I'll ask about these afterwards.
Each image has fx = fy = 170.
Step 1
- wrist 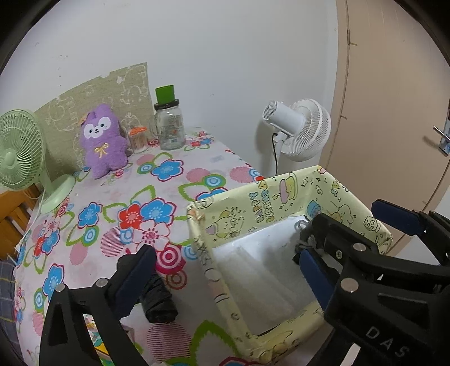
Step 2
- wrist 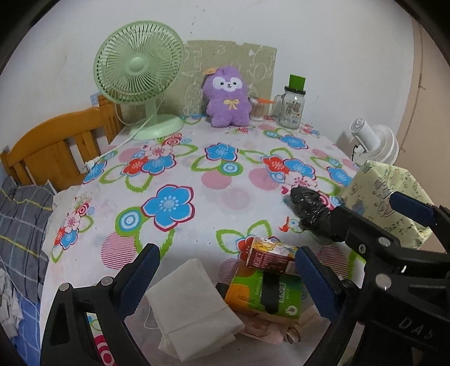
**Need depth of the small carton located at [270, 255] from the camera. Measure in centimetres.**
approx. 15.4 cm

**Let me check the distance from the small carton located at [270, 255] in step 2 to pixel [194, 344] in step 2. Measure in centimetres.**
approx. 10.9 cm

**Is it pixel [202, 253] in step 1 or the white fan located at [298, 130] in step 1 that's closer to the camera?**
pixel [202, 253] in step 1

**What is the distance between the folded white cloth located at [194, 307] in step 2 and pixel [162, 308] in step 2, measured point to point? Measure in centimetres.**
approx. 3.2 cm

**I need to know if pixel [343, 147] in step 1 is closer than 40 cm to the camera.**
no

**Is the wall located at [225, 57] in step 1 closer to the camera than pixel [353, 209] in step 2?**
no

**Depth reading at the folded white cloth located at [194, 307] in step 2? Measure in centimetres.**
approx. 12.7 cm

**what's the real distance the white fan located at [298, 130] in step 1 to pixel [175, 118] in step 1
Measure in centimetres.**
approx. 47.4 cm

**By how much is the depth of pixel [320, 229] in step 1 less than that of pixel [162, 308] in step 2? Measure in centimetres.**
2.8 cm

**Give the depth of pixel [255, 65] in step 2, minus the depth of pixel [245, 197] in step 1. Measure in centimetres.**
28.9 cm

